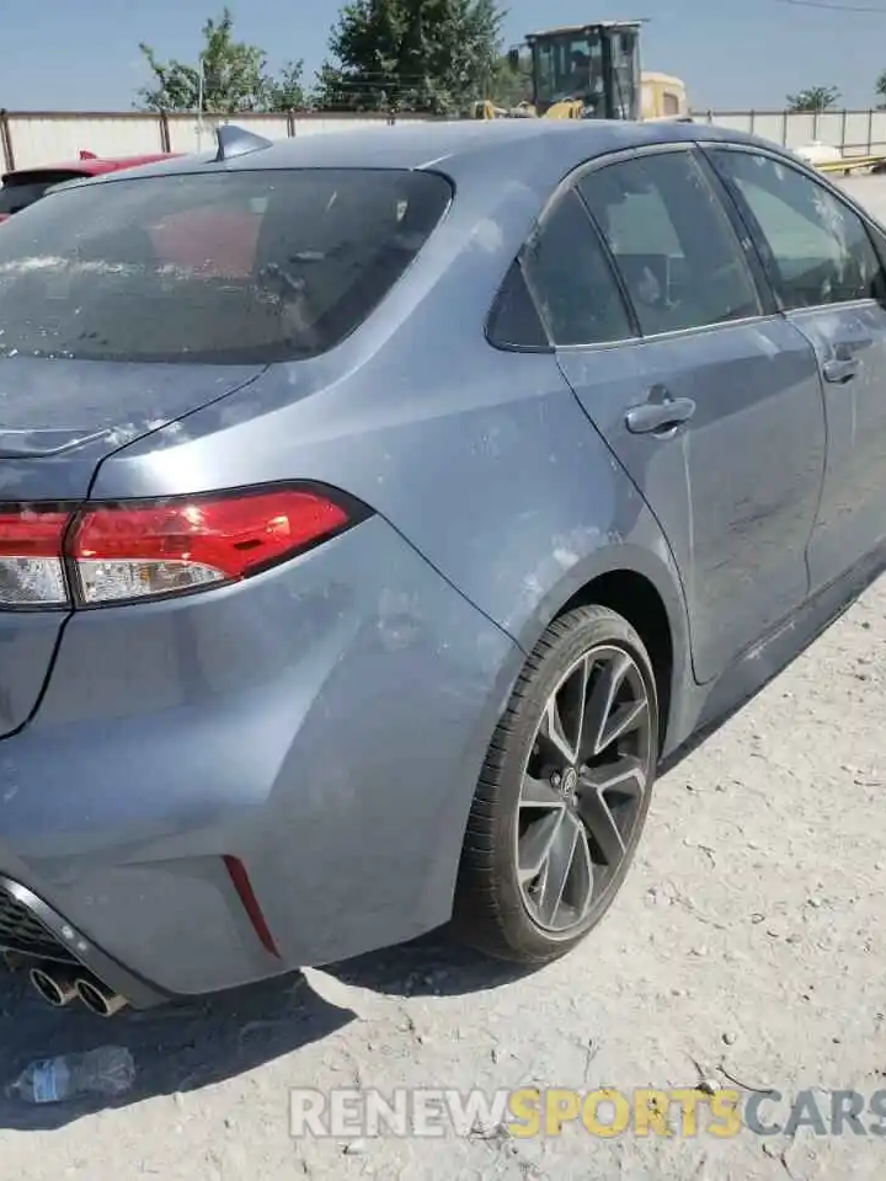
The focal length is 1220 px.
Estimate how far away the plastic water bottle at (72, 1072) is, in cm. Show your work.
Opposite edges: (9, 1086), (135, 1072)
Actual size ~ 24.3 cm
Size in pixels = sqrt((135 - 9)**2 + (1086 - 1072)**2) = 127 px
Depth = focal length * actual size / size in pixels = 1220 * 24.3 / 127 = 233.4 cm
